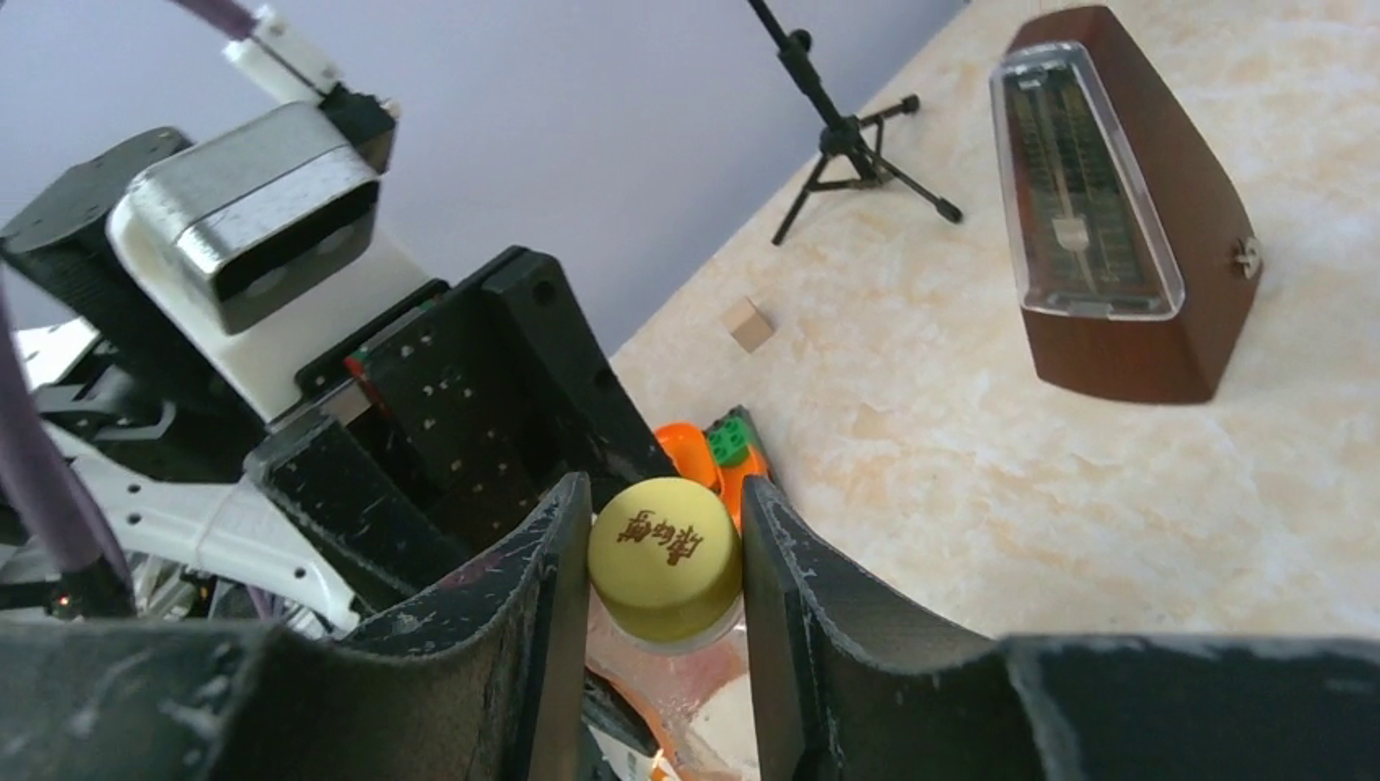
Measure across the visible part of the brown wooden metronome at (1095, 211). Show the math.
True span ≈ 11.3 cm
Opposite edges: (1007, 225), (1234, 189)
Span in pixels = √((1234 - 1007)² + (225 - 189)²) = 230 px
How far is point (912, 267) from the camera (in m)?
0.56
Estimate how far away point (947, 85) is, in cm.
66.5
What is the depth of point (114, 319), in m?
0.21
